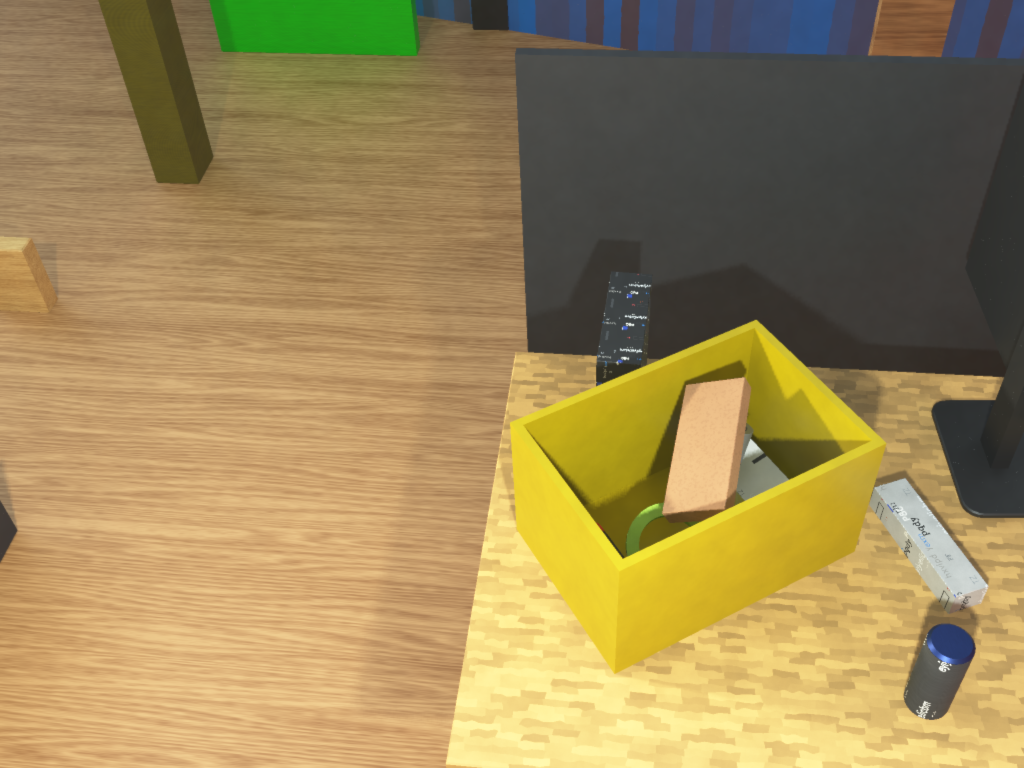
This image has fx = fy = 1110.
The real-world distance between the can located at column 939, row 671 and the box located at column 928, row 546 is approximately 0.8 ft.
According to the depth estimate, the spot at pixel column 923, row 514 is 4.9 ft from the camera.
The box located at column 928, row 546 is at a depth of 4.8 ft.
